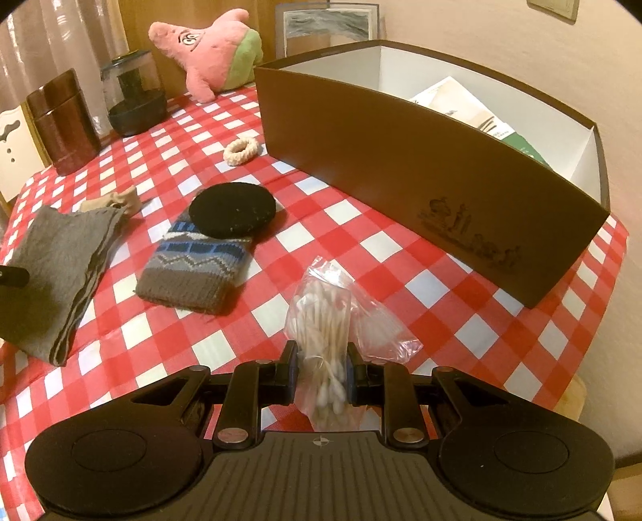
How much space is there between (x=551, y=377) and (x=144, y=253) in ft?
1.271

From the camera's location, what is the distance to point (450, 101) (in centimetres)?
30.0

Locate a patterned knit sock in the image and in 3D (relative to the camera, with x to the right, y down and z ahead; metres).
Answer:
(197, 264), at (-0.100, -0.011, 0.230)

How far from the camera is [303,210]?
287 millimetres

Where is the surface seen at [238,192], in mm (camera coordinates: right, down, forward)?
(-78, -81, 272)

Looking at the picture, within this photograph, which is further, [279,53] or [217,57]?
[279,53]

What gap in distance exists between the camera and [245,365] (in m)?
0.090

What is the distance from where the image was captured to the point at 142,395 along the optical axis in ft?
0.221

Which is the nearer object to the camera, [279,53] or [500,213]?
[500,213]

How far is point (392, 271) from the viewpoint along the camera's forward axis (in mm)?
241

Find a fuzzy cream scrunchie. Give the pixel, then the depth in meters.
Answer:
(240, 149), 0.356 meters

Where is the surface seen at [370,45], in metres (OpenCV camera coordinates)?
(0.075, -0.348, 0.344)

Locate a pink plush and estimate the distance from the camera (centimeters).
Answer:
(209, 52), 41.6 centimeters

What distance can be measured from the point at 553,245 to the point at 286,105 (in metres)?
0.268

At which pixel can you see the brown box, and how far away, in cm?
(421, 176), 21.5 cm

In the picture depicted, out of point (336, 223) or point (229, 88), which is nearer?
point (336, 223)

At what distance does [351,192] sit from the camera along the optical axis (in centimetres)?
29.1

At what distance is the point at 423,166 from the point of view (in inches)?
8.14

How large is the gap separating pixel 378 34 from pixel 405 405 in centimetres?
67.8

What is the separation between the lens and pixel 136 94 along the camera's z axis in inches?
15.50

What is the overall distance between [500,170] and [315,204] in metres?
0.178
